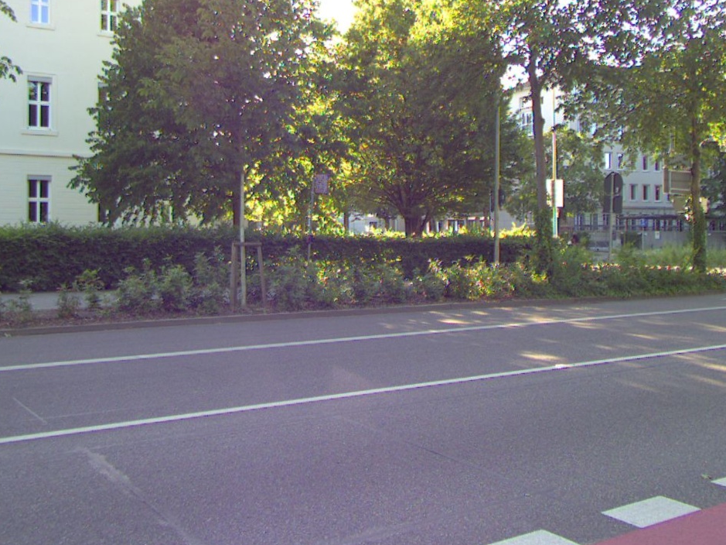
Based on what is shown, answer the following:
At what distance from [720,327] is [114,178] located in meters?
17.4

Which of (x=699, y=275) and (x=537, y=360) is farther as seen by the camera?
(x=699, y=275)

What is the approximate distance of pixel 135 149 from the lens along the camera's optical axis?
21832 millimetres

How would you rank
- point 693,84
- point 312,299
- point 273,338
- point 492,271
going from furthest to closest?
point 693,84
point 492,271
point 312,299
point 273,338

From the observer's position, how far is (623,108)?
22.9 meters

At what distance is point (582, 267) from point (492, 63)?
586 centimetres

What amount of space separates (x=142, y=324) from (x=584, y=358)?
6659mm

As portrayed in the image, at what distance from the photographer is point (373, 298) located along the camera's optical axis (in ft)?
52.3

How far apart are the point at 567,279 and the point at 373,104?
330 inches

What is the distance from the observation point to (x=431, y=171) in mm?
25883

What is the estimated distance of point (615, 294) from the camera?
1918cm

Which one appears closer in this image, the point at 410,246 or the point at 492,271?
the point at 492,271

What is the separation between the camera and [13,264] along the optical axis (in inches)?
674

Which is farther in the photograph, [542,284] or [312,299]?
[542,284]

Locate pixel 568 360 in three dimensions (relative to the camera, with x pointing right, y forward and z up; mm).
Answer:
(2195, 8576, -902)

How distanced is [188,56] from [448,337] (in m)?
7.92

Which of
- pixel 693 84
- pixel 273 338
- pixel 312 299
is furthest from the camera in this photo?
pixel 693 84

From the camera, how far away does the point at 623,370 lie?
26.9 ft

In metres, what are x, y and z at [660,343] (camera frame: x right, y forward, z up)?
(3.76, 10.23, -0.85)

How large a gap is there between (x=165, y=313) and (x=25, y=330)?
2.40 meters

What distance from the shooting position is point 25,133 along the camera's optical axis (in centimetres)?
3073

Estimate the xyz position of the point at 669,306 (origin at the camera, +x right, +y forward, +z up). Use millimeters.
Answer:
(5876, 15514, -600)

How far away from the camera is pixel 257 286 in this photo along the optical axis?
1471 centimetres
